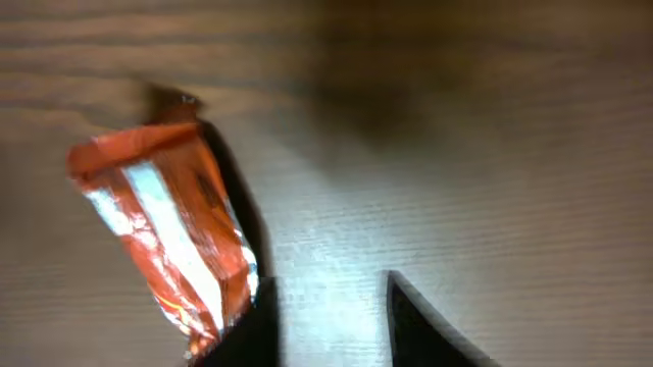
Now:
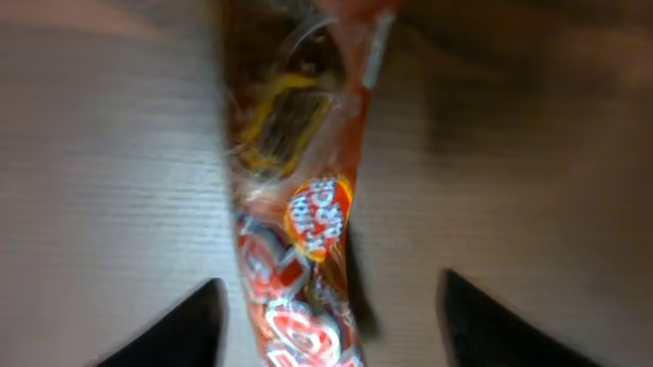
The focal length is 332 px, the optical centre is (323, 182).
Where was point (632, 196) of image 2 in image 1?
out of view
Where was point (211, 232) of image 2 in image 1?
[350, 247]
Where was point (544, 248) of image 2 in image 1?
out of view
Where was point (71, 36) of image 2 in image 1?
[239, 112]
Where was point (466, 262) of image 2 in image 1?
[612, 242]
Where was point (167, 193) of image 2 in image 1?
[312, 217]
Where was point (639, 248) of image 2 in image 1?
out of view
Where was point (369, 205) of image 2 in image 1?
[488, 197]
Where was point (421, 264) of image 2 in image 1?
[559, 251]
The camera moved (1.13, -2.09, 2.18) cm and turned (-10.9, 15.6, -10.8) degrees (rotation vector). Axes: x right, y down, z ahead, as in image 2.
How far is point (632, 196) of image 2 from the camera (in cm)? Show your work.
In image 1: out of view, so can't triangulate
Depth ~ 13.8 cm
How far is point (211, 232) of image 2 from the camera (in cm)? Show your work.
In image 1: (350, 247)
Lens distortion: small
Corrected for the turn = (350, 247) rotated by (10.9, -15.6, 10.8) degrees = (253, 179)
Parallax in y = 179 - 232 = -53 px
Pixels from centre = 179 - 182 = -3 px
Depth = (focal length * move down - pixels from centre * move ahead) / parallax = (332 * (-2.09) - (-3) * 2.18) / (-53) = (-693.88 - (-6.54)) / (-53) = -687.34 / (-53) = 13.0 cm
